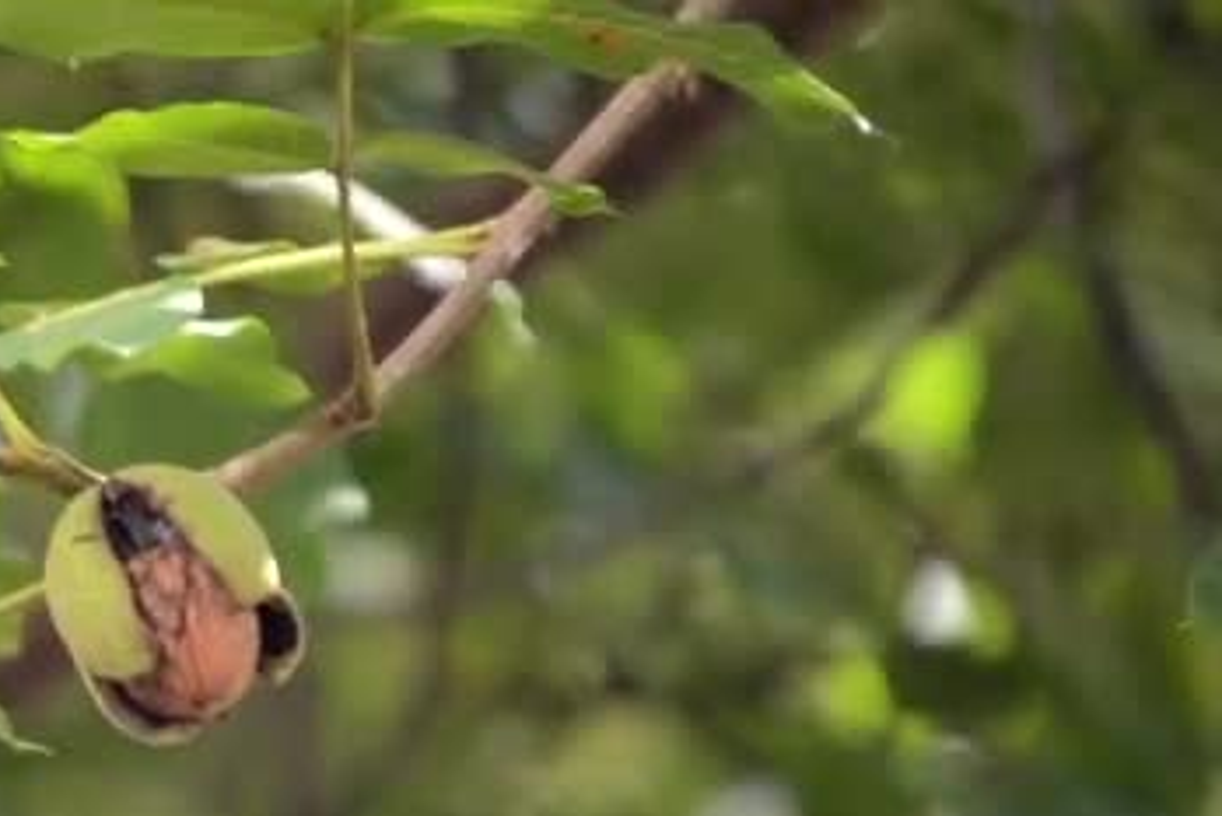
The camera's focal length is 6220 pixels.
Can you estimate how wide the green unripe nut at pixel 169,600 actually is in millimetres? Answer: 44 mm
